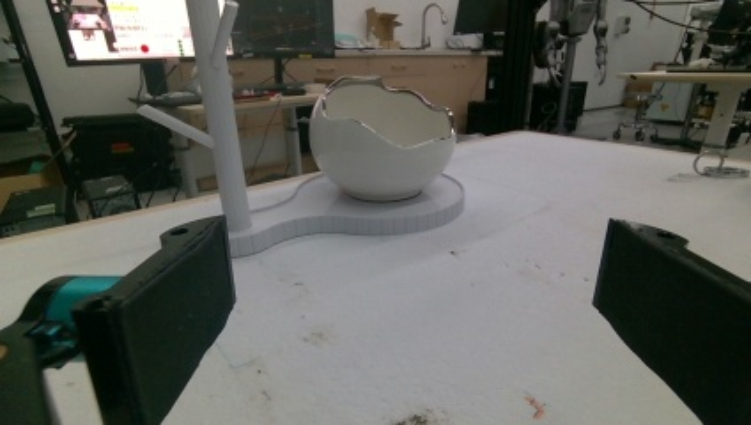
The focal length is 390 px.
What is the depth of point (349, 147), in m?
0.31
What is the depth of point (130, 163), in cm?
225.4
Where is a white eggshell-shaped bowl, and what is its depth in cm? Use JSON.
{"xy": [379, 160], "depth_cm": 31.1}
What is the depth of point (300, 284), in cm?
25.2
